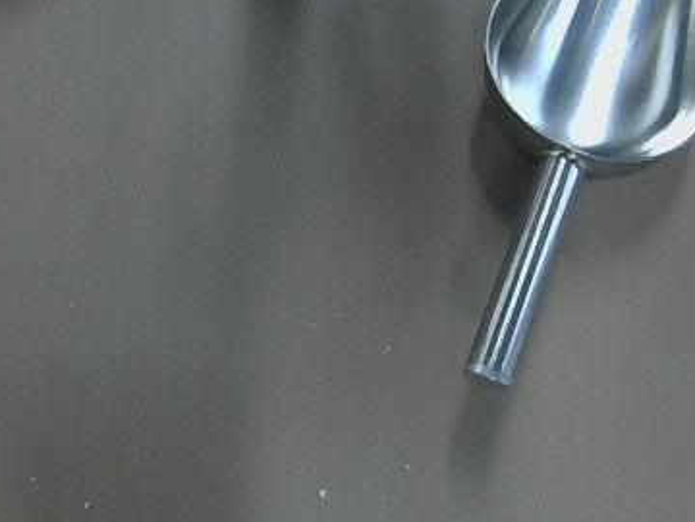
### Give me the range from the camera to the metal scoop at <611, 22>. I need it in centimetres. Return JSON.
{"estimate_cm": 37.9}

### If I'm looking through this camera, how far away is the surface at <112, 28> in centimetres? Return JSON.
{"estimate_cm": 39.6}

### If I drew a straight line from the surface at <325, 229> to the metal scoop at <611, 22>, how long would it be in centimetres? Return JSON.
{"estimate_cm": 14.9}

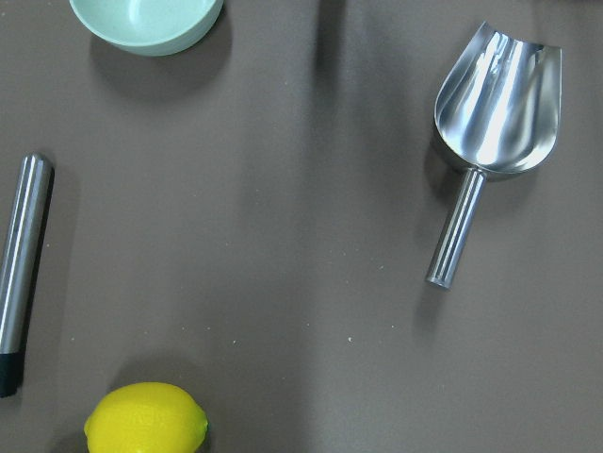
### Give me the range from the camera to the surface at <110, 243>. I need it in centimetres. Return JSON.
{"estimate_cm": 38.5}

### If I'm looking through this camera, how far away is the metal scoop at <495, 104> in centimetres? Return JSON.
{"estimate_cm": 35.8}

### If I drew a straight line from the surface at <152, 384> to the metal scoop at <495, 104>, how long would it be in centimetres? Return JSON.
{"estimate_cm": 35.5}

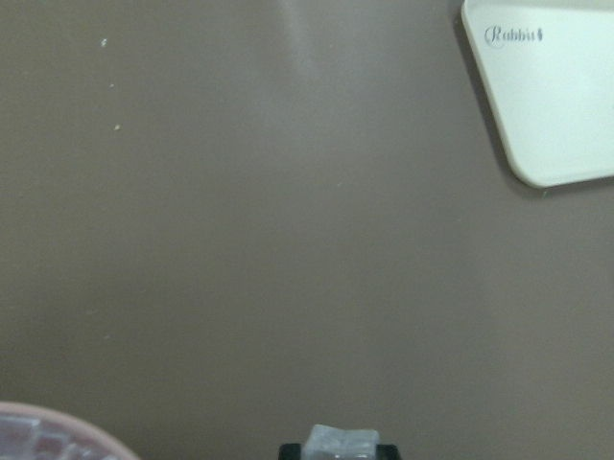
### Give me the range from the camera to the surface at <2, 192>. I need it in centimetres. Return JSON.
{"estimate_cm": 29.5}

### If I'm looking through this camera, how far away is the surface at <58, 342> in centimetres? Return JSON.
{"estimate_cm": 28.6}

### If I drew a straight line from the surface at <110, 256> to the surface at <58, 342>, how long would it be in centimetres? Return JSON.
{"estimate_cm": 6.4}

